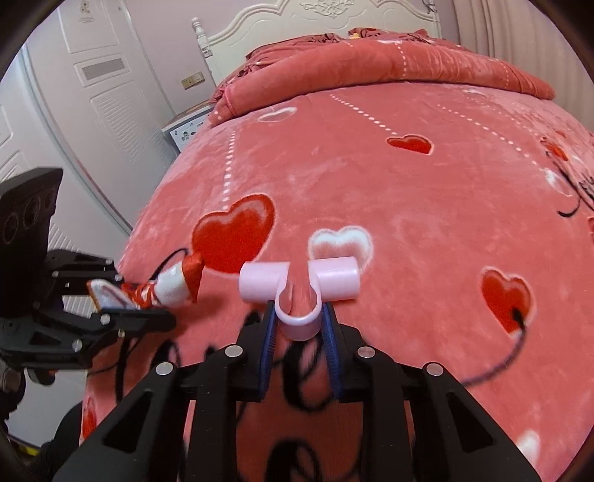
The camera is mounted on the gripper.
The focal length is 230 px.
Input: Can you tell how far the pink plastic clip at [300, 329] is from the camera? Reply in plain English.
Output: The pink plastic clip at [300, 329] appears at a camera distance of 11.0 centimeters.
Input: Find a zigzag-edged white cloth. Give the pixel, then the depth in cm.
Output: I don't see a zigzag-edged white cloth.
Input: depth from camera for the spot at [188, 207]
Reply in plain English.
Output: The spot at [188, 207] has a depth from the camera of 25.3 centimeters.
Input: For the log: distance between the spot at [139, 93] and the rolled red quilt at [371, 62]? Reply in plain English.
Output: The distance of the spot at [139, 93] from the rolled red quilt at [371, 62] is about 138.5 centimeters.
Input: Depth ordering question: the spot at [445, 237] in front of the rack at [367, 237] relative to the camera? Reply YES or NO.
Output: I can't answer that: there isn't a rack in the photo.
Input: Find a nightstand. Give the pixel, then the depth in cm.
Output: [185, 129], 120.0 centimeters
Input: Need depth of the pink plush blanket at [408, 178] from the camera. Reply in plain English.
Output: The pink plush blanket at [408, 178] has a depth from the camera of 19.2 centimeters.
